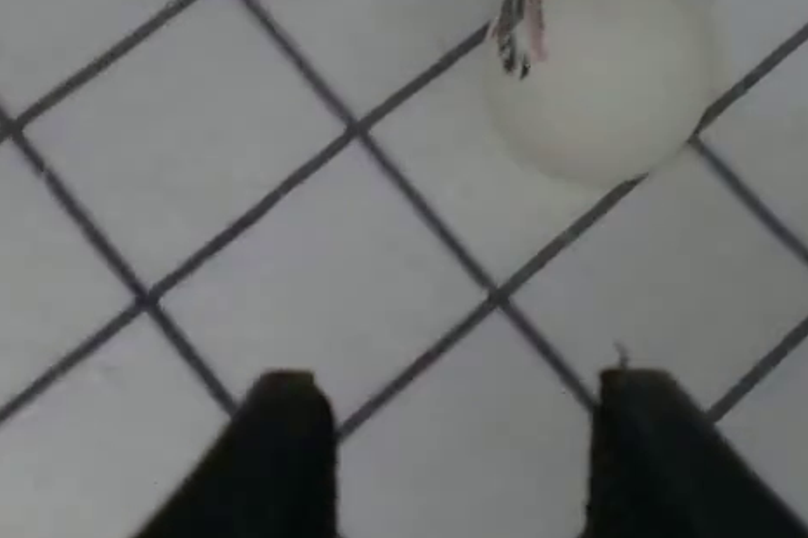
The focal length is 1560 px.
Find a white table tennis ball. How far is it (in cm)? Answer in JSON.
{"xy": [600, 33], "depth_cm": 25.7}
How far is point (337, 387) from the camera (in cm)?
27.0
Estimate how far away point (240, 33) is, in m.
0.294
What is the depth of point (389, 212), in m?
0.282
